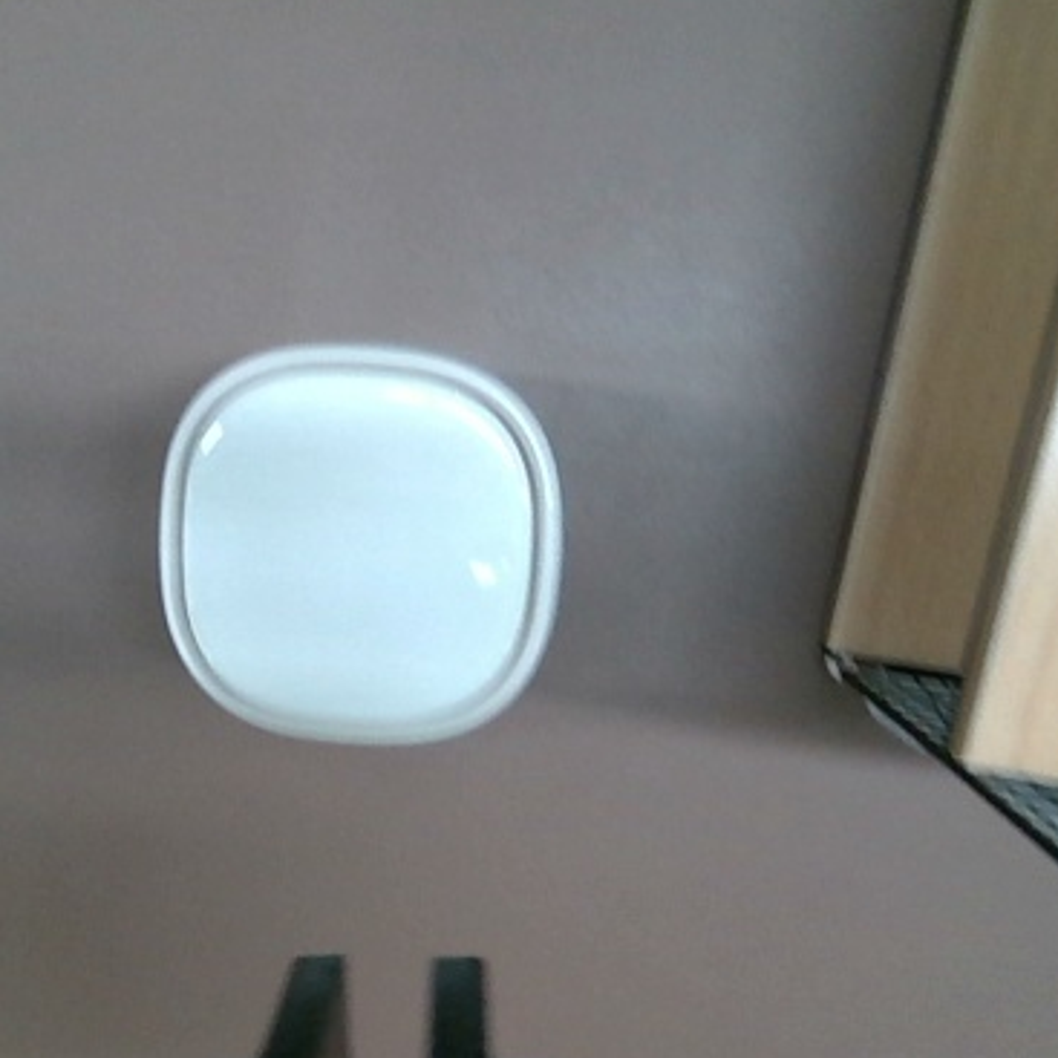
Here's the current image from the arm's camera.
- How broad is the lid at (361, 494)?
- 13.0 centimeters
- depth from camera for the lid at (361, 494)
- 36.1 centimeters
